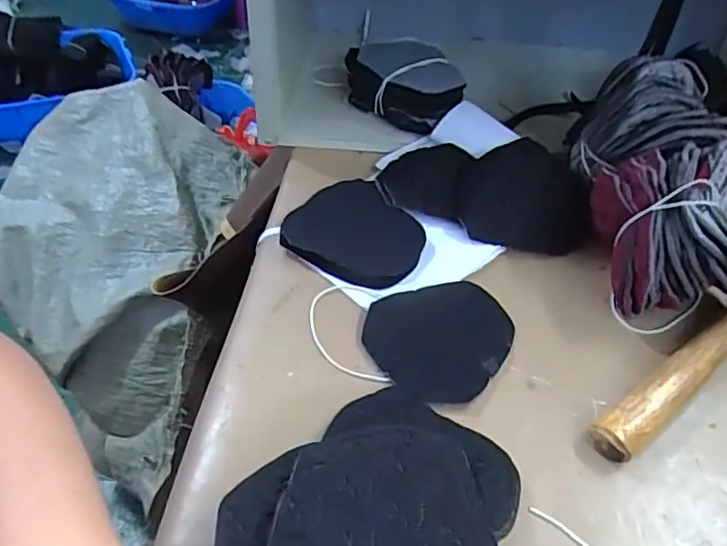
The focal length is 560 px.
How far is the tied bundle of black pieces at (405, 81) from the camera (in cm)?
57.9
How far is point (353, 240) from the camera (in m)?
0.45
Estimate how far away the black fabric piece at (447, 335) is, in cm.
37.9
